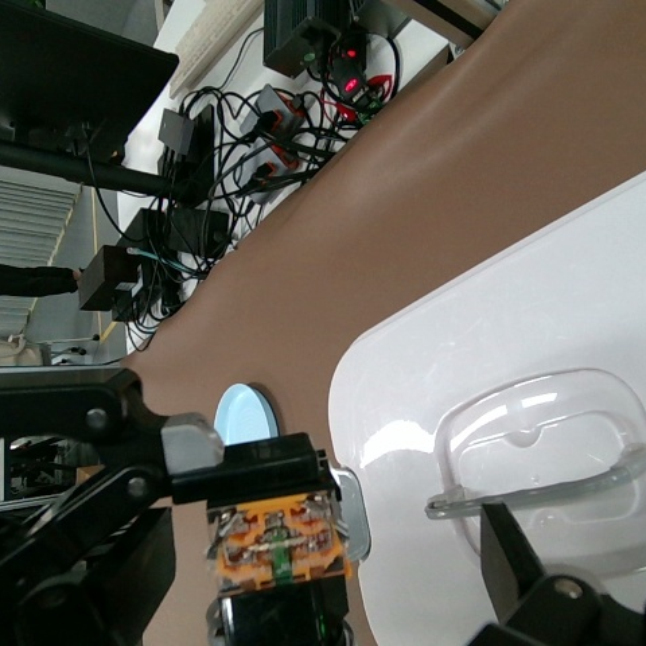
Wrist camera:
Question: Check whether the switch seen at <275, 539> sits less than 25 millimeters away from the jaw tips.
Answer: Nope.

